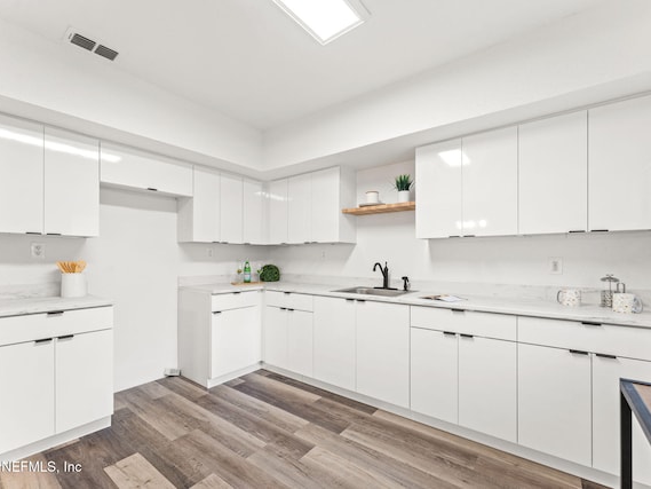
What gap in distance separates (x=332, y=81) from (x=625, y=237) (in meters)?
2.45

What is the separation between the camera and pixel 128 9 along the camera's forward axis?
1.91 meters

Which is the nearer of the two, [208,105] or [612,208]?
[612,208]

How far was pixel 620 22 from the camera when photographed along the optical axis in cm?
184

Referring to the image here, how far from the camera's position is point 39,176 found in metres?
2.31

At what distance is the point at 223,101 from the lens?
10.0ft

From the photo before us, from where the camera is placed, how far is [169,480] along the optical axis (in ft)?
6.11

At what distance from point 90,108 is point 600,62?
336 cm

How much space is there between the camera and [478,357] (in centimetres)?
225

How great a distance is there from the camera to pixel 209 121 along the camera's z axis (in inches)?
126

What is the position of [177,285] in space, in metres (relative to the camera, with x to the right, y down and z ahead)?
(-1.64, 0.46, 3.55)

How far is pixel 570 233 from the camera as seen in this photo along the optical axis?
233cm

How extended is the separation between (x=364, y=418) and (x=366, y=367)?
0.40 metres

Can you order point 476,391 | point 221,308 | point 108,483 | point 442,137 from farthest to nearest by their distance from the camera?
point 221,308
point 442,137
point 476,391
point 108,483

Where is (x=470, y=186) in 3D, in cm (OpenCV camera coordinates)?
(115, -46, 258)

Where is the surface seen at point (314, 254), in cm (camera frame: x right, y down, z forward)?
(-15, 13, 407)

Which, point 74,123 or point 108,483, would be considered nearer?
point 108,483

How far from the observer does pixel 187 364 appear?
11.0 ft

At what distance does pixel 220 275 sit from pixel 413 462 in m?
2.84

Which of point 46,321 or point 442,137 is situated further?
point 442,137

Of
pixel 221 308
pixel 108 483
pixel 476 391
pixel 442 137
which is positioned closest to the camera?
pixel 108 483

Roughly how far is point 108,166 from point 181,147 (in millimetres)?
618

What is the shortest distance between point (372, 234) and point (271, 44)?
205cm
